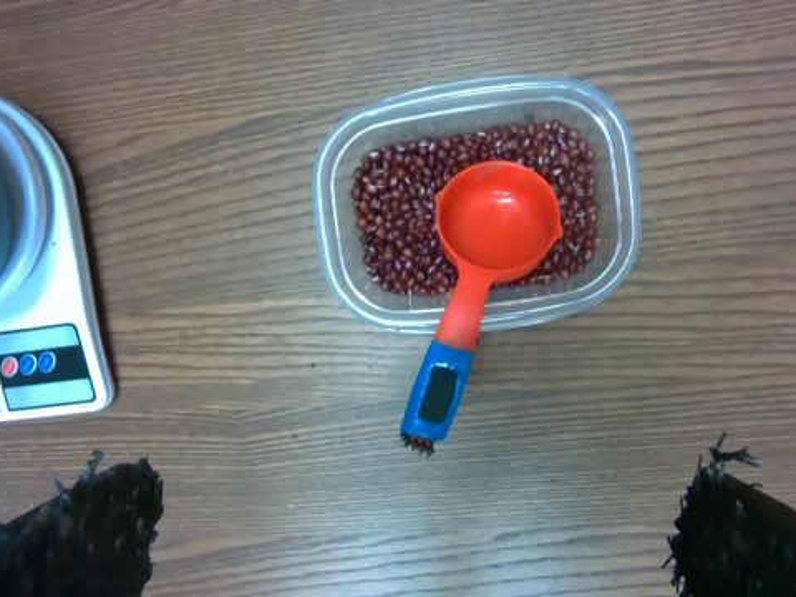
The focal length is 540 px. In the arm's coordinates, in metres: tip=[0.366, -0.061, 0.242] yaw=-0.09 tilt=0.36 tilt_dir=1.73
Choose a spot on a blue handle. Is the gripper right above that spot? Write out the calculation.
Blue handle: at (448, 362)
Going straight down, the gripper lands at: (459, 341)
Error right in the image ~ -0.005 m
Error up in the image ~ -0.010 m
Image right, in the arm's axes = (cos(yaw), sin(yaw)) = (cos(-0.09), sin(-0.09)) = (0.996, -0.090)
Image up, in the arm's axes = (-sin(yaw), cos(yaw)) = (0.090, 0.996)
Move = error right * image right + error up * image up = -0.005 * (0.996, -0.090) + (-0.010) * (0.090, 0.996) = (-0.006, -0.010) m
New position = tip + move = (0.366, -0.061) + (-0.006, -0.010) = (0.360, -0.071) m
Length of the move = sqrt((-0.006)**2 + (-0.010)**2) = 0.012 m
Lined up (within 0.02 m)? 0.012 < 0.02, so yes
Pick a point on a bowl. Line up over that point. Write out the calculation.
Bowl: at (455, 108)
Going straight down, the gripper lands at: (459, 341)
Error right in the image ~ -0.004 m
Error up in the image ~ 0.114 m
Image right, in the arm's axes = (cos(yaw), sin(yaw)) = (cos(-0.09), sin(-0.09)) = (0.996, -0.090)
Image up, in the arm's axes = (-sin(yaw), cos(yaw)) = (0.090, 0.996)
Move = error right * image right + error up * image up = -0.004 * (0.996, -0.090) + 0.114 * (0.090, 0.996) = (0.006, 0.114) m
New position = tip + move = (0.366, -0.061) + (0.006, 0.114) = (0.372, 0.053) m
Length of the move = sqrt(0.006**2 + 0.114**2) = 0.114 m
Lined up to begin with (within 0.02 m)? 0.114 >= 0.02, so no
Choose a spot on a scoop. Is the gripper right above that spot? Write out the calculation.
Scoop: at (499, 208)
Going straight down, the gripper lands at: (459, 341)
Error right in the image ~ 0.019 m
Error up in the image ~ 0.066 m
Image right, in the arm's axes = (cos(yaw), sin(yaw)) = (cos(-0.09), sin(-0.09)) = (0.996, -0.090)
Image up, in the arm's axes = (-sin(yaw), cos(yaw)) = (0.090, 0.996)
Move = error right * image right + error up * image up = 0.019 * (0.996, -0.090) + 0.066 * (0.090, 0.996) = (0.025, 0.064) m
New position = tip + move = (0.366, -0.061) + (0.025, 0.064) = (0.391, 0.003) m
Length of the move = sqrt(0.025**2 + 0.064**2) = 0.069 m
Lined up (within 0.02 m)? 0.069 >= 0.02, so no
